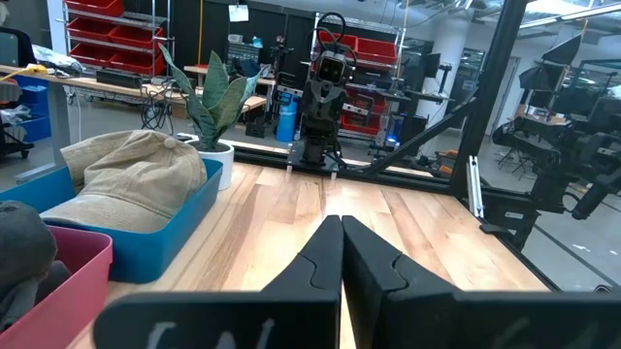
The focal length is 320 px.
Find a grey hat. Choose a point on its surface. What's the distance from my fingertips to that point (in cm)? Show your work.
Where the fingertips would meet: pixel (342, 232), depth: about 11.0 cm
Grey hat: pixel (26, 237), depth: about 20.5 cm
Ahead = object depth - fingertip depth = 20.5 - 11.0 = 9.5 cm
Right of the fingertips: about -19.9 cm
Down from the fingertips: about 2.1 cm
Total distance = sqrt(ahead^2 + right^2 + down^2) = sqrt(9.5^2 + (-19.9)^2 + 2.1^2) = 22.2 cm
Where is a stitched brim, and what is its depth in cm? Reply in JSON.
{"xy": [91, 209], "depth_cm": 33.3}
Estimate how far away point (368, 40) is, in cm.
464.0
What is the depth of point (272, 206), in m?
0.566
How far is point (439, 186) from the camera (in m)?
0.797
